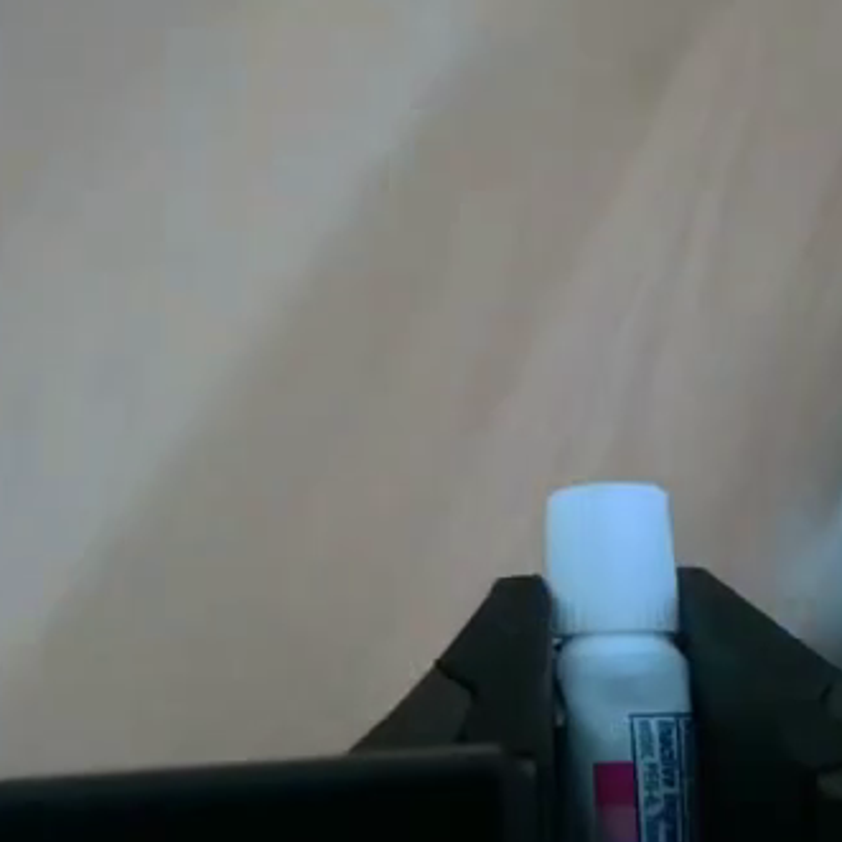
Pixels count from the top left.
The small white-capped tube sits 0.08 m from the camera.
distance from the white cap at (611, 553) to the small white-capped tube at (614, 726) is roughly 0.02 m
The range from the camera to the white cap is 0.09 m.
